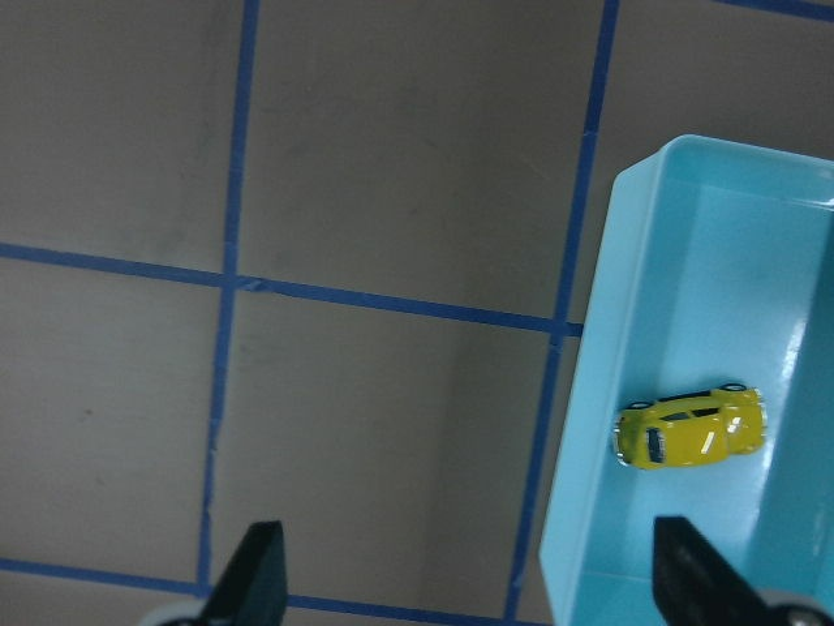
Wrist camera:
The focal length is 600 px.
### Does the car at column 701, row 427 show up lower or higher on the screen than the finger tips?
higher

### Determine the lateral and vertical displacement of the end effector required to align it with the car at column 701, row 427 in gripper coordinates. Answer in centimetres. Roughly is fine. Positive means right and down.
18, 4

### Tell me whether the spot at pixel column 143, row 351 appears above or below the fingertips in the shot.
above

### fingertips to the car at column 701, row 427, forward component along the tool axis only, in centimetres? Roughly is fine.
25

